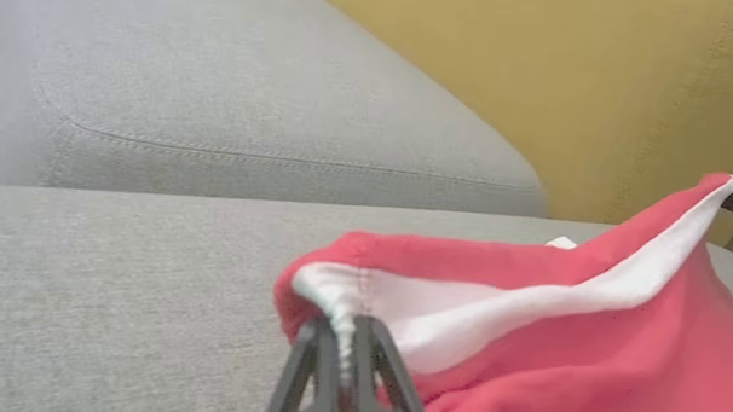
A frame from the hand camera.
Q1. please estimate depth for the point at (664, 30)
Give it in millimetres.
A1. 676 mm

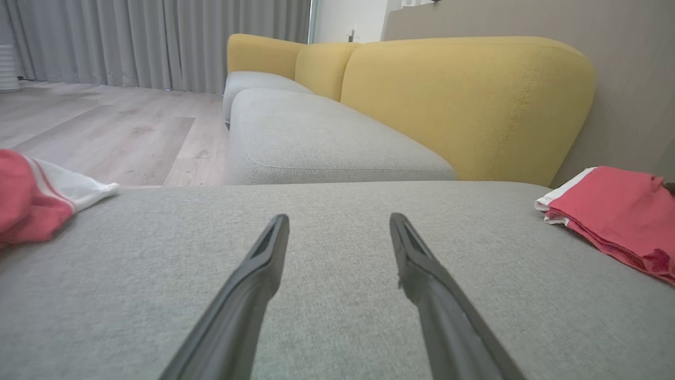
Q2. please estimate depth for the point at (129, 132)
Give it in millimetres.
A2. 1481 mm

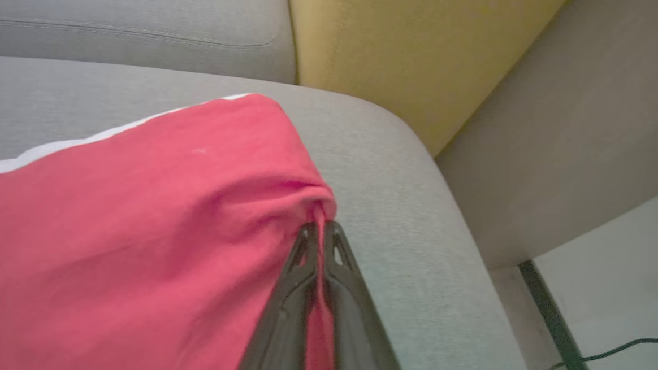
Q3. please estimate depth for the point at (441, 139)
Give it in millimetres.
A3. 519 mm

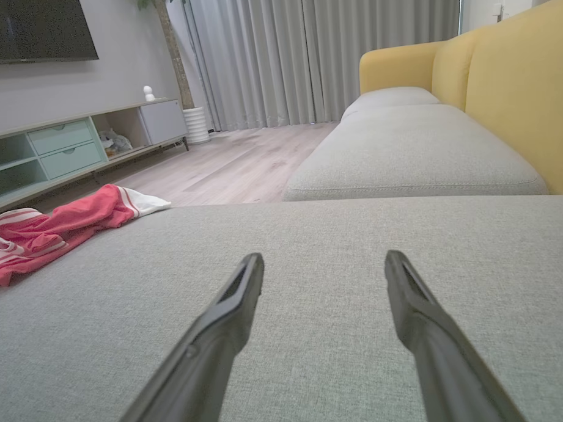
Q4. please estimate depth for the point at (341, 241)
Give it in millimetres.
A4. 326 mm

